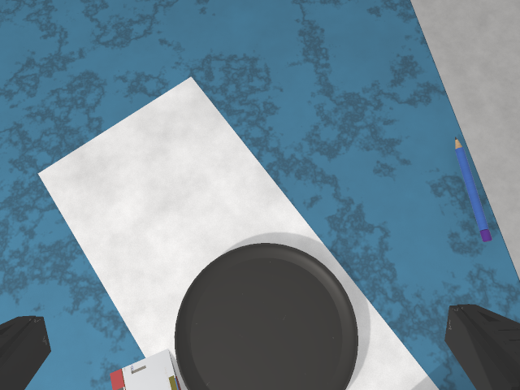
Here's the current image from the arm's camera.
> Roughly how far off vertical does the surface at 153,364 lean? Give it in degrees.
Approx. 76 deg.
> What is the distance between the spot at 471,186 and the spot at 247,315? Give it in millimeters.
Approx. 264 millimetres.
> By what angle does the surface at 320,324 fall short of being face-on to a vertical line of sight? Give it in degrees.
Approx. 0 deg.
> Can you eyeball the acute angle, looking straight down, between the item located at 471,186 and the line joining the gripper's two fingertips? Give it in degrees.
Approx. 84 deg.
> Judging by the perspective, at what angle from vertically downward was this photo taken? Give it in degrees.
Approx. 18 deg.
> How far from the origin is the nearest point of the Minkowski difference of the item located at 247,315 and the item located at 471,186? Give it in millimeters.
Approx. 149 millimetres.
